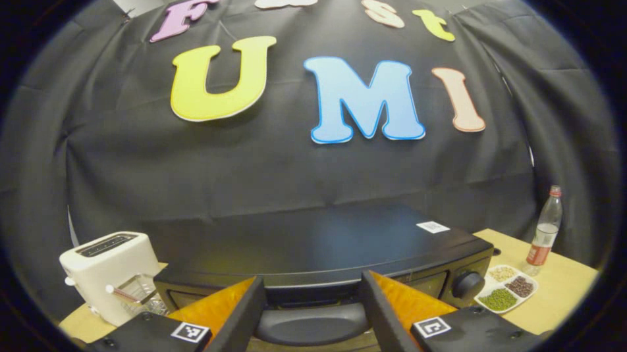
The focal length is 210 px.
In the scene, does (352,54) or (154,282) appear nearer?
(154,282)

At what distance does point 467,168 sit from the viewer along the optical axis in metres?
0.59

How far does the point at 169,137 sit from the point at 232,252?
47.8 centimetres

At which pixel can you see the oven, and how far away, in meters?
(325, 263), 0.182 meters

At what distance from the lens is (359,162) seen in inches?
22.70

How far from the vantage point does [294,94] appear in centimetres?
55.3

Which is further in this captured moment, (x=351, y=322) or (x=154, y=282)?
(x=154, y=282)

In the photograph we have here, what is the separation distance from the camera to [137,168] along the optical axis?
0.47 m

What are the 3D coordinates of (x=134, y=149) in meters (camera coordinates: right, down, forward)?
(-0.549, -0.100, 0.467)

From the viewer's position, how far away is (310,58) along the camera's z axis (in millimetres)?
565

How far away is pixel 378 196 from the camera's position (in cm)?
57.9

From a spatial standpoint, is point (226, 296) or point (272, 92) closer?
point (226, 296)

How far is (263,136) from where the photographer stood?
1.774 feet

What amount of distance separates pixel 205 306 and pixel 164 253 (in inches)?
23.49

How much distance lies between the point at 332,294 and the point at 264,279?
0.06 m

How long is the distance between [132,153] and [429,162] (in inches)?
36.61

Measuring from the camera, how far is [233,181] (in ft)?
1.74

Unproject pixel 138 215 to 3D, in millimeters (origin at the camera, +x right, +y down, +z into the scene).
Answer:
(-541, 135, 475)
